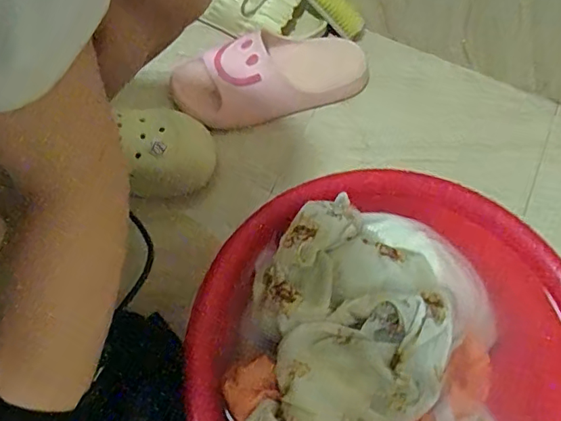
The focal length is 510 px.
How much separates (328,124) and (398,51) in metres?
0.156

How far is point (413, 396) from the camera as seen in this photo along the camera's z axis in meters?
0.442

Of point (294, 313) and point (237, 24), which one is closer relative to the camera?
point (294, 313)

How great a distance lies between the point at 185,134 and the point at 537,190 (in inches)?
17.97

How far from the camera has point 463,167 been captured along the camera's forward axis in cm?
70.3

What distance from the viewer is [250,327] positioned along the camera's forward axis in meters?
0.469

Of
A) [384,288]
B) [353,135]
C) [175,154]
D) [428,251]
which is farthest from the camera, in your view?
[353,135]

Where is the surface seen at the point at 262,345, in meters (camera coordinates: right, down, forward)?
(-0.016, 0.122, 0.463)

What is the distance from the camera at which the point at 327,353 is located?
457 millimetres

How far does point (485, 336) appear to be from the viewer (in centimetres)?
50.0

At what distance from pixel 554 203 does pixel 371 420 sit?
1.313 feet

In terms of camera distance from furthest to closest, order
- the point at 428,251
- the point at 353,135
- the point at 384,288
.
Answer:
the point at 353,135
the point at 428,251
the point at 384,288

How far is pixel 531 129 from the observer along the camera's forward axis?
700mm

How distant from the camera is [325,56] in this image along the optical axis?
2.300 feet

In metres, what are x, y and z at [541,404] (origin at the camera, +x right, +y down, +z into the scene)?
(0.233, 0.174, 0.468)

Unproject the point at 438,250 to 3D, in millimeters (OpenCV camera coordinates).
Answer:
(157, 39, 516)

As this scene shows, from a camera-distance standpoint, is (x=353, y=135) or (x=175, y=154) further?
(x=353, y=135)

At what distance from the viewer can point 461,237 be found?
0.510 metres

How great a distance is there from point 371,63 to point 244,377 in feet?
1.603

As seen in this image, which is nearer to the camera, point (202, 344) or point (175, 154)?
point (202, 344)

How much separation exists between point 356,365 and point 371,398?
0.029 metres

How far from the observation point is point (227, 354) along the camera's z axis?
0.462 metres

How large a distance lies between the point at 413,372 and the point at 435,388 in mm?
24
